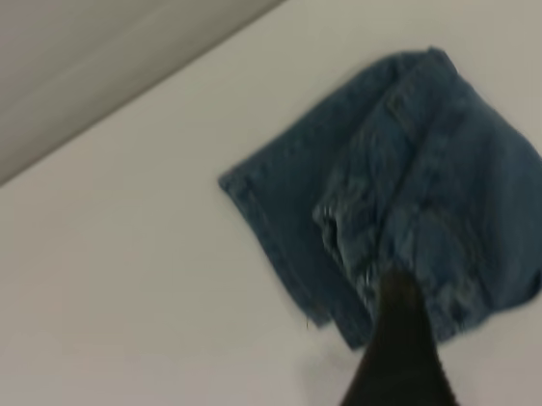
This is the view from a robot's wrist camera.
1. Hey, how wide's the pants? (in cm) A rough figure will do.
I'd say 27 cm.
